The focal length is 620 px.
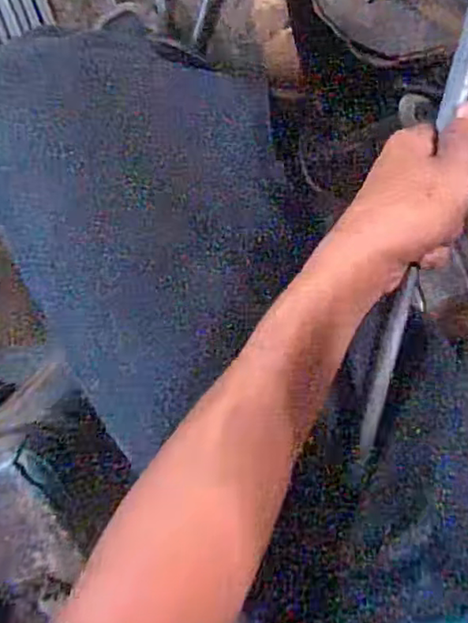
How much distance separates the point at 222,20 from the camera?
734 mm

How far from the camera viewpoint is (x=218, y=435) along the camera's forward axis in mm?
320

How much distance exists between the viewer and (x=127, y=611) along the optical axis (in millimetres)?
302

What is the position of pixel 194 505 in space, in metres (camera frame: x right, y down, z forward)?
(-0.018, 0.089, 0.316)

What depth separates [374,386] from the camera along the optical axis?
0.38 metres

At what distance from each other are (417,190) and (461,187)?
0.091ft

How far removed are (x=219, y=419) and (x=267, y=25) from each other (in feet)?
1.44

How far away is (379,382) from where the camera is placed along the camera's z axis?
1.232 feet

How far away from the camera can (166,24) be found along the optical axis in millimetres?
748

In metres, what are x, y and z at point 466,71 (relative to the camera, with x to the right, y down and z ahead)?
(0.148, -0.151, 0.367)

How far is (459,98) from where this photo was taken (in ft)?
1.20

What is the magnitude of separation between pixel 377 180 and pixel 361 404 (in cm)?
13.1

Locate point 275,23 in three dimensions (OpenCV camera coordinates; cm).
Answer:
(4.1, -29.2, 59.2)

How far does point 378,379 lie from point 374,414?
0.02 metres

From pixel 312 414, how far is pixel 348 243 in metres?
0.10

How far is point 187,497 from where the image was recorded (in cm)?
31.6

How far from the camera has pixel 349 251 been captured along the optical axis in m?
0.33
